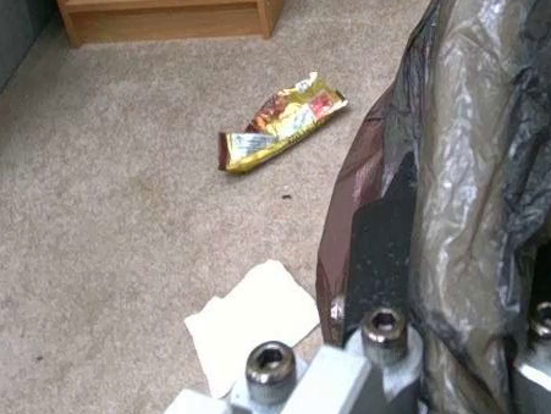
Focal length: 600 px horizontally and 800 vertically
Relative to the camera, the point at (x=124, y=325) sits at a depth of 0.70 metres.
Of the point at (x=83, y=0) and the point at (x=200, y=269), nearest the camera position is the point at (x=200, y=269).
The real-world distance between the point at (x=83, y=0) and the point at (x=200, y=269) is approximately 0.53 metres.
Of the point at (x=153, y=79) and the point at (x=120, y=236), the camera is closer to the point at (x=120, y=236).
